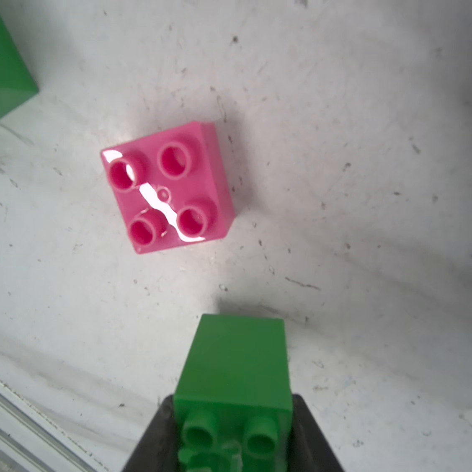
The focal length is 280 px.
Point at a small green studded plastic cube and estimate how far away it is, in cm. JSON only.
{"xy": [234, 391], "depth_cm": 7.6}
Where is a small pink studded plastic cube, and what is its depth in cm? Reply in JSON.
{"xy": [167, 179], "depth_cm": 7.9}
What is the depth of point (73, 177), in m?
0.106
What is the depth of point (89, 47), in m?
0.089
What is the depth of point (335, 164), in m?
0.089
